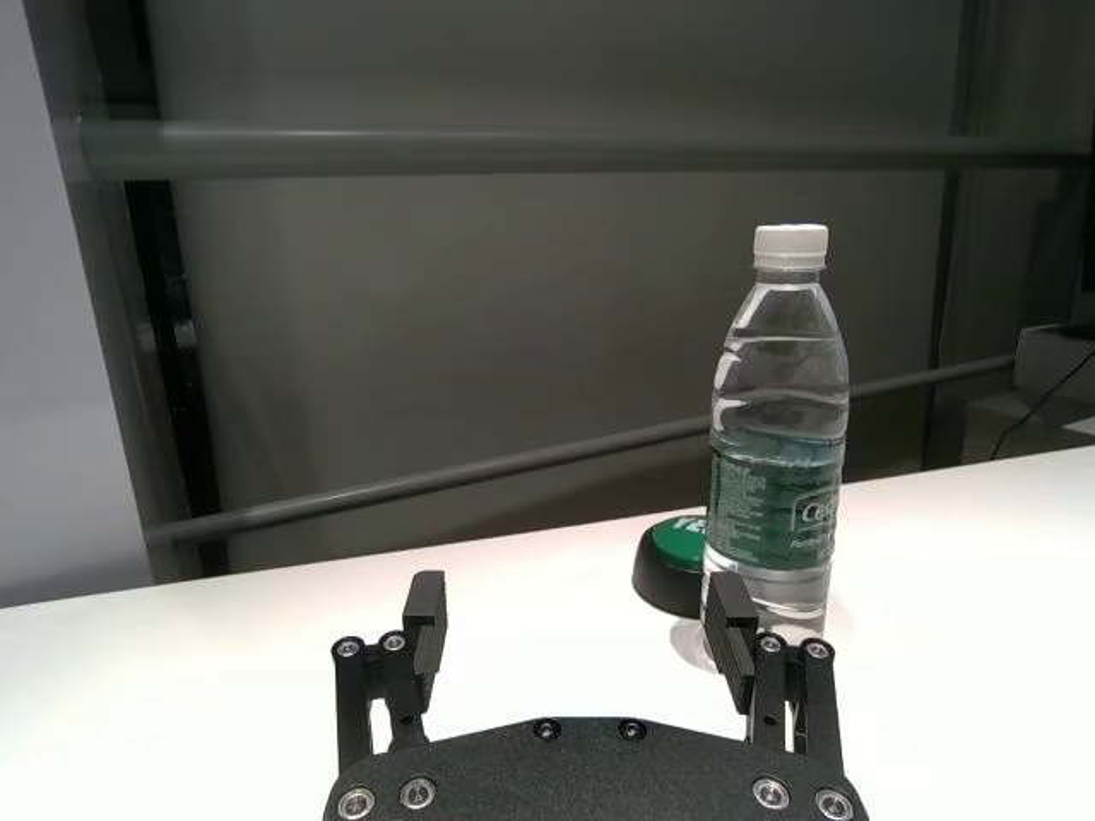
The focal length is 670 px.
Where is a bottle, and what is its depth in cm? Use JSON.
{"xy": [781, 375], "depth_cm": 30.1}
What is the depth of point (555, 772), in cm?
9.9
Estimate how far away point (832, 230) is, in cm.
114.0
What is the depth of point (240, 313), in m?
0.80
